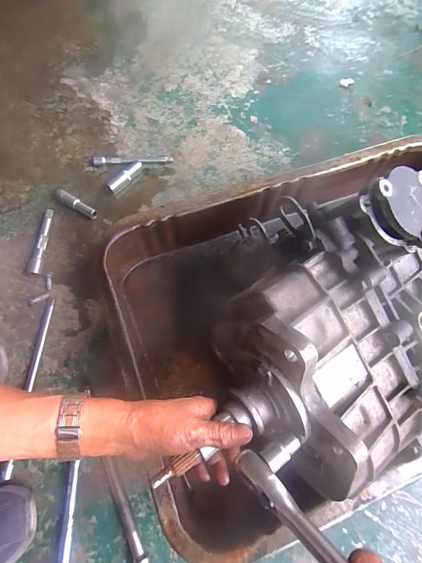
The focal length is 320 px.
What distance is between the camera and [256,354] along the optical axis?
32.2 cm

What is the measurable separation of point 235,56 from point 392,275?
26.35 inches

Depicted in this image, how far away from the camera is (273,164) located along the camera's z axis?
64.4 cm

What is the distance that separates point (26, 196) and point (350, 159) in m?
0.58

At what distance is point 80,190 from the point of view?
0.60 meters

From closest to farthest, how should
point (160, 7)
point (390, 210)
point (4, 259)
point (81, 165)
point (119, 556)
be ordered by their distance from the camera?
1. point (390, 210)
2. point (119, 556)
3. point (4, 259)
4. point (81, 165)
5. point (160, 7)

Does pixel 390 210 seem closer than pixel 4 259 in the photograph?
Yes

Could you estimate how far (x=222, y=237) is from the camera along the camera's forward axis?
0.55m

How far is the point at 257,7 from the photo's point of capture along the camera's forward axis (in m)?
0.81

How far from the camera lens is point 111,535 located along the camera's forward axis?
414 millimetres

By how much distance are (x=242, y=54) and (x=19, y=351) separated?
2.596 feet

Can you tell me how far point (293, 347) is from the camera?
0.27 meters

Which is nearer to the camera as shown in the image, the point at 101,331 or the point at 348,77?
the point at 101,331

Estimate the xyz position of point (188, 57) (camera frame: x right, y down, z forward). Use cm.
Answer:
(-5.2, -52.0, 73.4)

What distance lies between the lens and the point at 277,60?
74.8 centimetres

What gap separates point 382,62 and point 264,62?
0.949 feet

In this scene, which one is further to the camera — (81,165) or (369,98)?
(369,98)

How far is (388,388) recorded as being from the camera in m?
0.33

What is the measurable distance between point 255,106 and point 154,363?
588 mm

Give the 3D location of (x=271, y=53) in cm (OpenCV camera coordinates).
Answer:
(14.5, -54.8, 76.1)

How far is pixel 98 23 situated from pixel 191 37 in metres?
0.24

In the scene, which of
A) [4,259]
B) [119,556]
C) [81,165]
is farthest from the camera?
[81,165]

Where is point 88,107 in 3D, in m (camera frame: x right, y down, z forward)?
(-0.263, -0.374, 0.682)
